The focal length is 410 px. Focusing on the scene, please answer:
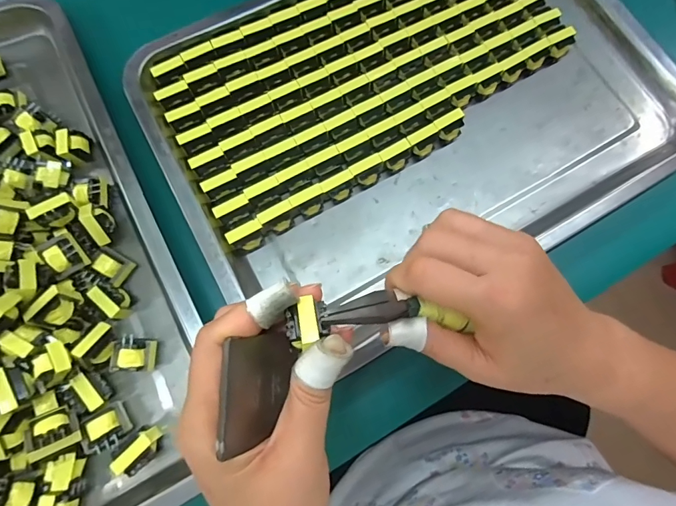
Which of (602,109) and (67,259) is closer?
(67,259)

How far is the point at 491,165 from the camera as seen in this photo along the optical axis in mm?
311

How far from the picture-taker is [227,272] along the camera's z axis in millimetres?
286

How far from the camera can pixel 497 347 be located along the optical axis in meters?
0.20

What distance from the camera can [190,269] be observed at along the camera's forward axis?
0.939 feet

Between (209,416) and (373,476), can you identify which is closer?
(209,416)

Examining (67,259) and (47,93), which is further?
(47,93)

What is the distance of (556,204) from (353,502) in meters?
0.31

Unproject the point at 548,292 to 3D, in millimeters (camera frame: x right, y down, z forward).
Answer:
(105, 19, 199)

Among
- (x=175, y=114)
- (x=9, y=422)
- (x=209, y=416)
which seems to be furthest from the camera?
(x=175, y=114)

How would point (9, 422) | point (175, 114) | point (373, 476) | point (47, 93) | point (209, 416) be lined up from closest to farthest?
point (209, 416) → point (9, 422) → point (175, 114) → point (47, 93) → point (373, 476)

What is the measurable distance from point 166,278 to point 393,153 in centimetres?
17.6

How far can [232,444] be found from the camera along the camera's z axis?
0.598 feet

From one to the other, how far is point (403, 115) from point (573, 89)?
0.16 metres

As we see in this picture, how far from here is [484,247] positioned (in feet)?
0.68

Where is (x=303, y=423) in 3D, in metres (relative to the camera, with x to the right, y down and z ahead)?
(-0.014, 0.073, 0.188)

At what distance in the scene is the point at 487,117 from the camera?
321 millimetres

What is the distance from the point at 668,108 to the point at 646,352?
8.24 inches

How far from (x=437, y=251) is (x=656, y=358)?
15.6cm

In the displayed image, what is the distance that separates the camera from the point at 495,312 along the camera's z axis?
188mm

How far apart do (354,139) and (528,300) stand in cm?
16.8

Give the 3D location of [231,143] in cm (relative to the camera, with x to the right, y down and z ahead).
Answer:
(-7.6, -8.0, 29.6)

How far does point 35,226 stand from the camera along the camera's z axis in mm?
284
